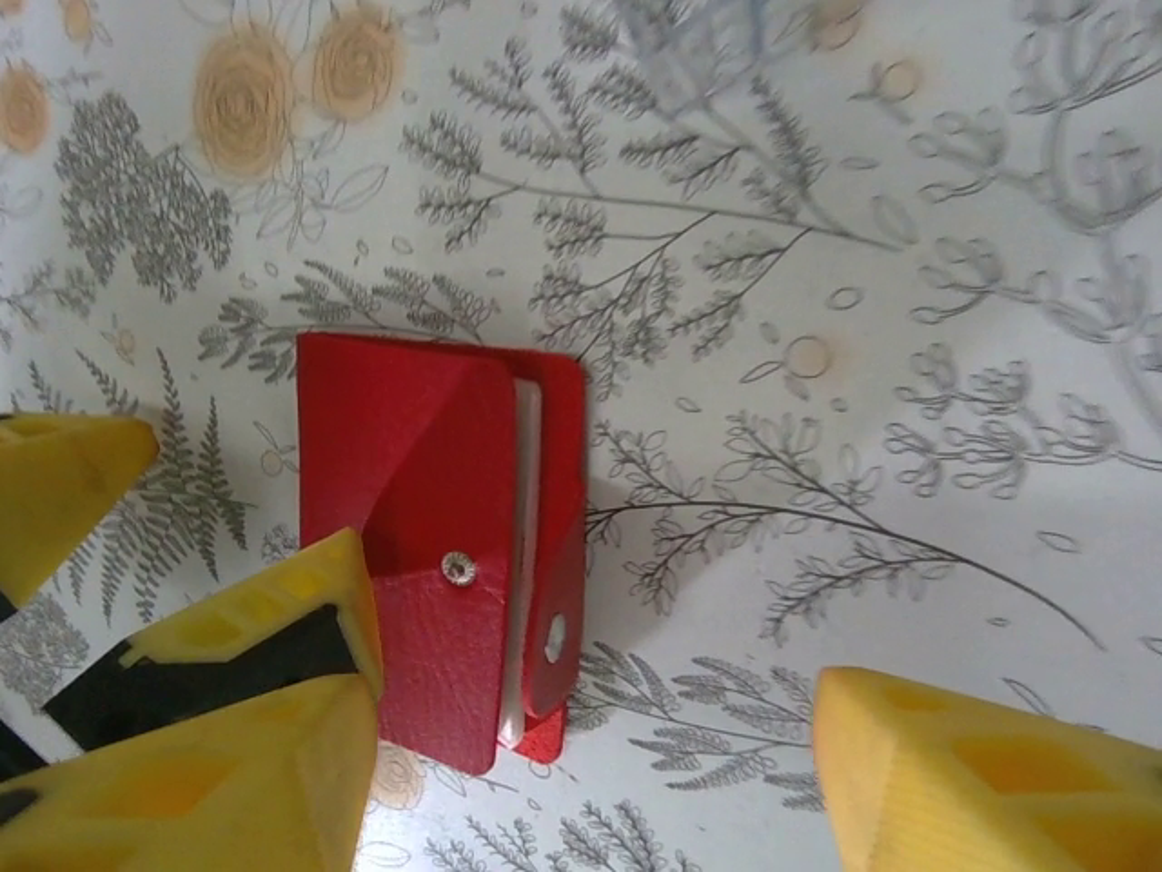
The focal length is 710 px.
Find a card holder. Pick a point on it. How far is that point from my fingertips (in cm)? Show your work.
Where the fingertips would meet: pixel (595, 705), depth ≈ 9.3 cm
Card holder: pixel (429, 527), depth ≈ 17.6 cm
Ahead = object depth - fingertip depth = 17.6 - 9.3 = 8.3 cm
Right of the fingertips ≈ -4.0 cm
Down from the fingertips ≈ -1.3 cm
Distance = sqrt(ahead^2 + right^2 + down^2) = sqrt(8.3^2 + (-4.0)^2 + (-1.3)^2) = 9.3 cm
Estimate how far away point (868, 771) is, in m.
0.077
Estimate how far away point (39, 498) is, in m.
0.204
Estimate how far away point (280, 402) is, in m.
0.211
